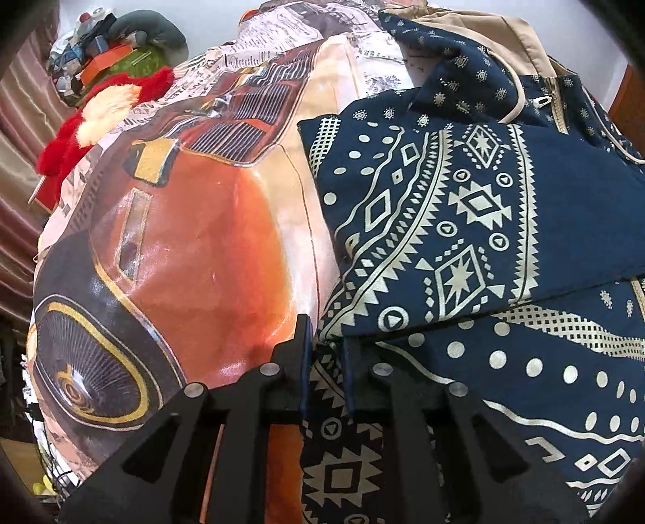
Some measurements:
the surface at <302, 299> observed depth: 5.2 inches
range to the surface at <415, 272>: 4.3 inches
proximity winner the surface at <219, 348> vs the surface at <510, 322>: The surface at <510, 322>
